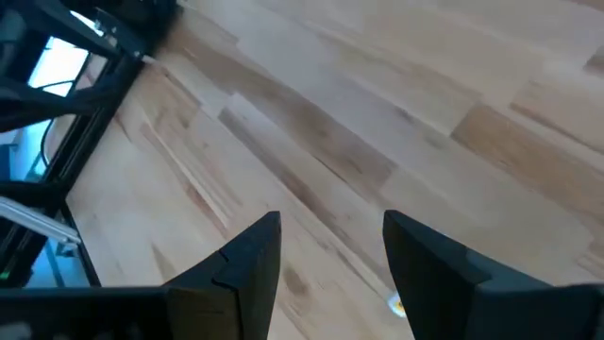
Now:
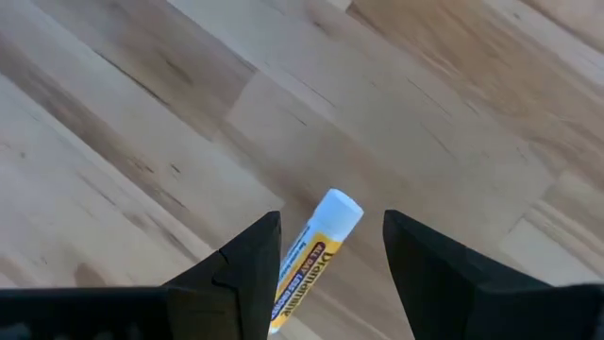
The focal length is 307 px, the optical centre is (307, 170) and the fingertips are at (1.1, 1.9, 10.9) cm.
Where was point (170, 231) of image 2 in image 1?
[342, 253]
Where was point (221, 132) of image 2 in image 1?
[374, 198]
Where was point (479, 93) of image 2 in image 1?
[536, 183]
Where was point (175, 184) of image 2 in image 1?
[347, 225]
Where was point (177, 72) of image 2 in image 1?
[354, 166]
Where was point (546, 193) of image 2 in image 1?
[590, 247]
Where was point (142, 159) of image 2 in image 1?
[330, 210]
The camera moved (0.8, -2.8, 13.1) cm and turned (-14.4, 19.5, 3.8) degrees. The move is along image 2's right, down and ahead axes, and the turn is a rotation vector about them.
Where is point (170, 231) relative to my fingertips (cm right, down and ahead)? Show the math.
Match in image 1: (342, 253)
Lens distortion: small
With the camera's turn undone = (342, 253) rotated by (14.4, -19.5, -3.8) degrees = (239, 175)
Parallax in x = 239 - 170 = 69 px
Pixels from centre = 239 - 307 = -68 px
Depth = (focal length × move right - pixels from centre × move ahead) / parallax = (307 × 0.8 - (-68) × 13.1) / 69 = (245.6 - (-890.8)) / 69 = 1136.4 / 69 = 16.5 cm
Right of the camera ≈ -7.5 cm
Down from the camera ≈ 3.4 cm
From the fingertips = (right, down, depth) - fingertips = (-7.5, 3.4, 16.5) - (1.1, 1.9, 10.9) = (-8.6, 1.5, 5.6) cm
If I closed now, would that point be between the fingertips? no
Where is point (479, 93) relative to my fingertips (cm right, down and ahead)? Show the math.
Match in image 1: (536, 183)
Lens distortion: small
With the camera's turn undone = (536, 183) rotated by (14.4, -19.5, -3.8) degrees = (403, 98)
Parallax in x = 403 - 479 = -76 px
Pixels from centre = 403 - 307 = 96 px
Depth = (focal length × move right - pixels from centre × move ahead) / parallax = (307 × 0.8 - 96 × 13.1) / (-76) = (245.6 - 1257.6) / (-76) = -1012 / (-76) = 13.3 cm
Right of the camera = (x - centre x) × depth / focal length = (479 - 307) × 13.3 / 307 = 7.5 cm
Down from the camera = (y - centre y) × depth / focal length = (93 - 170) × 13.3 / 307 = -3.3 cm
From the fingertips = (right, down, depth) - fingertips = (7.5, -3.3, 13.3) - (1.1, 1.9, 10.9) = (6.4, -5.2, 2.4) cm
If I closed now, would that point be between the fingertips? no
